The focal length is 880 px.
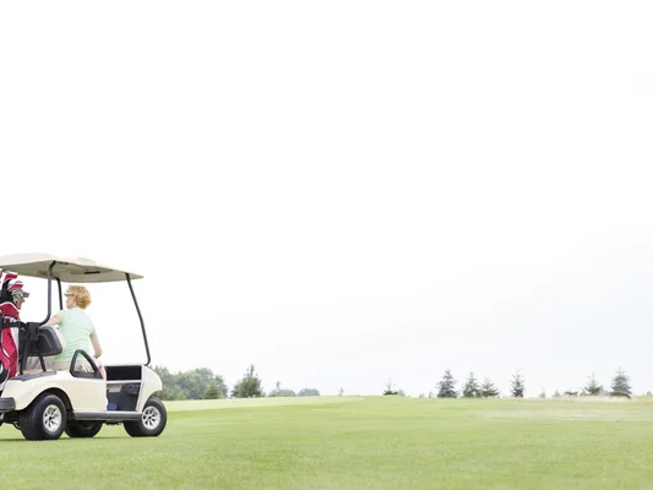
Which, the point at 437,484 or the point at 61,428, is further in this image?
the point at 61,428

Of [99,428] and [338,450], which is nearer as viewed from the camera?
[338,450]

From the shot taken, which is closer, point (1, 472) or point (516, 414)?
point (1, 472)

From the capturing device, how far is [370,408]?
26.0 m

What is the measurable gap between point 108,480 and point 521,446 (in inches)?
200

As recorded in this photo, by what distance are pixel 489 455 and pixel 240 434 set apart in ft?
18.3

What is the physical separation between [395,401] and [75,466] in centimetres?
2261

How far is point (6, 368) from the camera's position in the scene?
12092mm

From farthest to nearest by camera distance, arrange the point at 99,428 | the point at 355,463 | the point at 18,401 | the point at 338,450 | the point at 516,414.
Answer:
the point at 516,414, the point at 99,428, the point at 18,401, the point at 338,450, the point at 355,463

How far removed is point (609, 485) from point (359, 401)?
2430 cm

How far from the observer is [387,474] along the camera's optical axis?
289 inches

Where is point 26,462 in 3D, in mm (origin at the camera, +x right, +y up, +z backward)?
(-2841, -2058, -8381)

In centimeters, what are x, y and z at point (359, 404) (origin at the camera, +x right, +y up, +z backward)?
(106, -512, -2831)

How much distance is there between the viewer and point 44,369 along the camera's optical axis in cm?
1243

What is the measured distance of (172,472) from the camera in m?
7.50

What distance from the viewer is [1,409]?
11.7 m

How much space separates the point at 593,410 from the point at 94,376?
1361cm

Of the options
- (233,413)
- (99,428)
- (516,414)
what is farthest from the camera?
(233,413)

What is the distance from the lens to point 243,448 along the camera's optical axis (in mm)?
10044

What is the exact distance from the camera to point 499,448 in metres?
9.76

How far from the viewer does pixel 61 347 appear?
40.7ft

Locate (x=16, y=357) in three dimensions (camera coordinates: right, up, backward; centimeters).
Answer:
(-429, -155, -1225)

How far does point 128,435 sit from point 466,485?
28.1 feet
